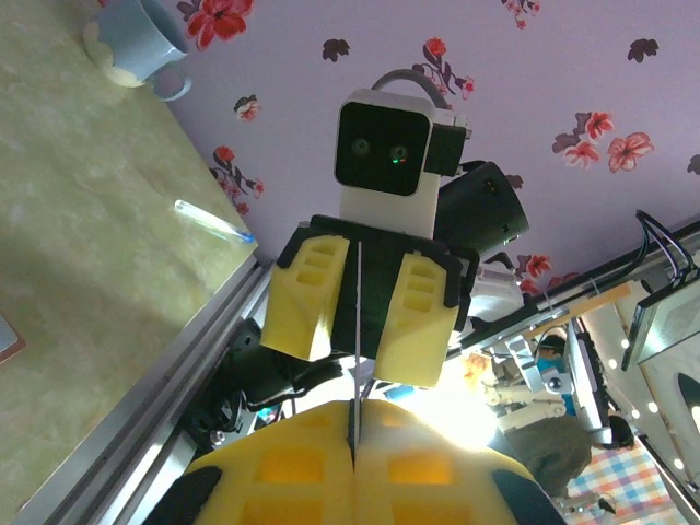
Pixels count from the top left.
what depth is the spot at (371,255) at 210 mm
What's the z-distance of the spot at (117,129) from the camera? 501 mm
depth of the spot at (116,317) 366 mm
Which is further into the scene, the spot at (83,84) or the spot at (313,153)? the spot at (313,153)
